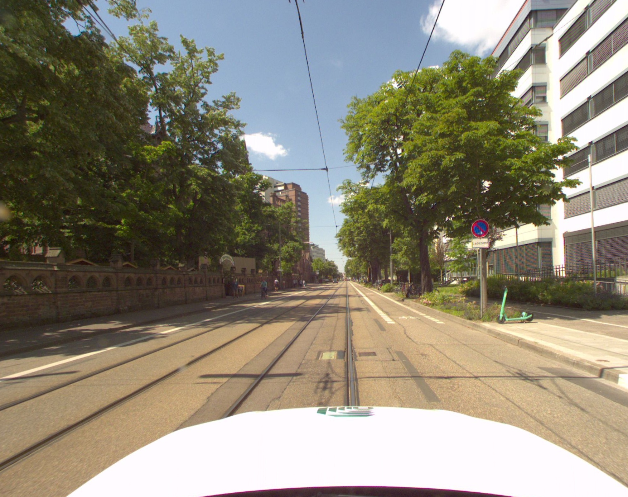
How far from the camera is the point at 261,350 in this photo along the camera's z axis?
769 centimetres

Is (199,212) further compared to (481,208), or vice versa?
(199,212)

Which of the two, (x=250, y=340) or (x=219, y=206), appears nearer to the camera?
(x=250, y=340)

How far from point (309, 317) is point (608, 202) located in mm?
21278

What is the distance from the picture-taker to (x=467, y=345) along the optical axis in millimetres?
7639

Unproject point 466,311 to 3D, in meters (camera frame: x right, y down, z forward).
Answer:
(5.73, 2.32, 12.47)

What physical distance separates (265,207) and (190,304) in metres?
31.5

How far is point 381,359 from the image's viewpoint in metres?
6.38

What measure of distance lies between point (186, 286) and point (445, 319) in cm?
1784

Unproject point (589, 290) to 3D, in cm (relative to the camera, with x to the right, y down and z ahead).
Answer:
(1122, 170, 1318)

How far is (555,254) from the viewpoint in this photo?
1022 inches

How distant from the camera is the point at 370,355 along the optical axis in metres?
6.62

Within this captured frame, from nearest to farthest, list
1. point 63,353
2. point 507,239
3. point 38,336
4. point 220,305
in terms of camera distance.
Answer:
point 63,353 → point 38,336 → point 220,305 → point 507,239

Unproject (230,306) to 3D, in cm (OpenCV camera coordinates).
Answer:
(-557, 396, 2388)

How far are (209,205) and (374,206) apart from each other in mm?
14538

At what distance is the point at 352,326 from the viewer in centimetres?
1096

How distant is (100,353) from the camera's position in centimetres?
827

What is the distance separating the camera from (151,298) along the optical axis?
20160mm

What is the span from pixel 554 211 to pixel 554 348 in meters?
24.7

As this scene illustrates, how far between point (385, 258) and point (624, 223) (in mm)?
24705

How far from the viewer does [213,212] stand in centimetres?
2940

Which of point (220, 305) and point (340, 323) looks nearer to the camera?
point (340, 323)

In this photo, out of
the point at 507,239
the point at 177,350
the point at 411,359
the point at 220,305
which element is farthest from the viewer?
the point at 507,239
